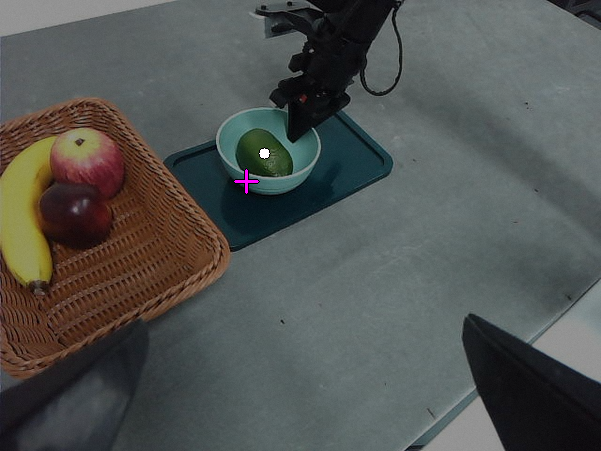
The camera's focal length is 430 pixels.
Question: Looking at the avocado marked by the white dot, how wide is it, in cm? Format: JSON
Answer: {"result_cm": 6.2}

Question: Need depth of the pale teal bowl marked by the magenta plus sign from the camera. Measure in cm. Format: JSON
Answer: {"result_cm": 48.1}

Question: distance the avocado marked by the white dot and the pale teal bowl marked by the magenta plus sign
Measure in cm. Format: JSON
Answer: {"result_cm": 4.1}

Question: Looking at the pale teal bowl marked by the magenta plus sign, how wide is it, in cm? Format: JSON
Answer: {"result_cm": 12.1}

